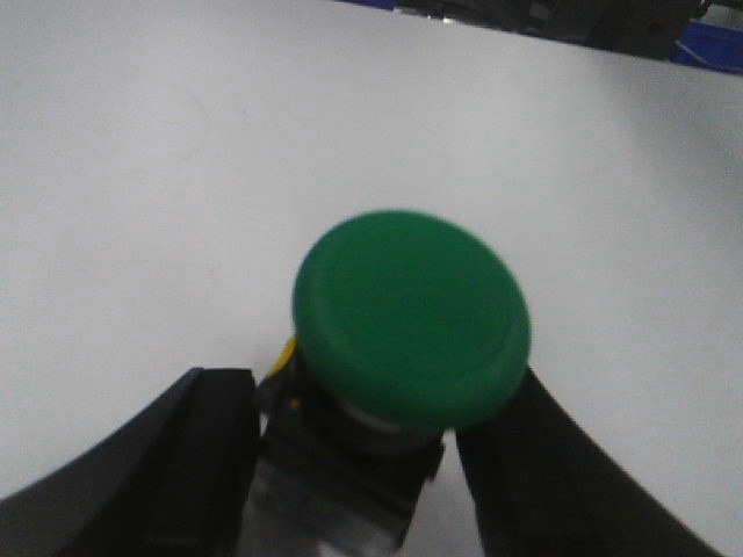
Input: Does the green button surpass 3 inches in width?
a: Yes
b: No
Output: b
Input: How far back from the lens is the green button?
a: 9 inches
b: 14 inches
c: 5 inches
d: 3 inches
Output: d
